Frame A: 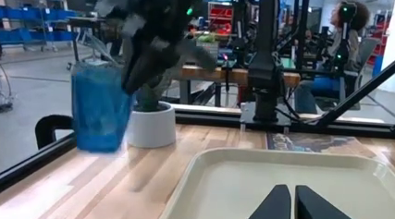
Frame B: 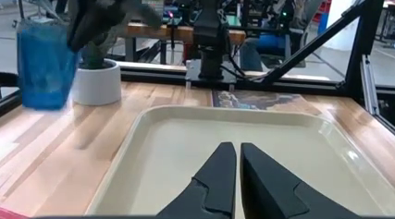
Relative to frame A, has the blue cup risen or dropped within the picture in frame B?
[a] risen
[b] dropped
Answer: a
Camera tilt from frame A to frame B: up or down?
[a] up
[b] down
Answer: b
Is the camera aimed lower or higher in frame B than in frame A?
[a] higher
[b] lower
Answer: b
